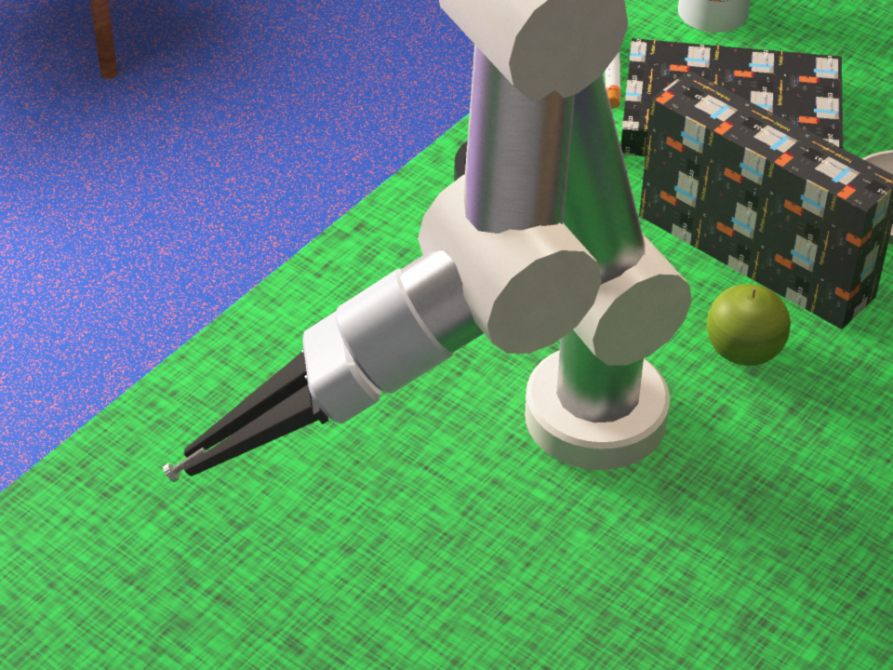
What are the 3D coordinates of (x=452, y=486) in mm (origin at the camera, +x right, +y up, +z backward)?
(5, -127, -1664)

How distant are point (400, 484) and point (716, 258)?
40.4cm

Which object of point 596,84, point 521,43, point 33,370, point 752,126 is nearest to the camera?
point 521,43

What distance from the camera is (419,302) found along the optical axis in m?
1.405

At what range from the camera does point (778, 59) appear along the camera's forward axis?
202.7 centimetres

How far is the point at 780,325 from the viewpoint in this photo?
172.7cm

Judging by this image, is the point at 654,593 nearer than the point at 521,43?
No

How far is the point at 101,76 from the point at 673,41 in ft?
4.412

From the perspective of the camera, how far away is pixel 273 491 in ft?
5.438

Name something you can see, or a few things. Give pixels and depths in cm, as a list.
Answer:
- box [766, 198]: 177.1 cm

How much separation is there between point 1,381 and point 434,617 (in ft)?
4.253

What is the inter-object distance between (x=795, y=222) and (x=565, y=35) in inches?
20.11

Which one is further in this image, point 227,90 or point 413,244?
point 227,90

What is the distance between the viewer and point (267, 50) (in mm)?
3235

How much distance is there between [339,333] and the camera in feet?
4.743

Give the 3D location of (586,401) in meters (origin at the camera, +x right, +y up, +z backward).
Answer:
(0.117, -0.056, -1.654)

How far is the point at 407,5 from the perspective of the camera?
10.918 ft

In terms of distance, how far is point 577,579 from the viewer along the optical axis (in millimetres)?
1596
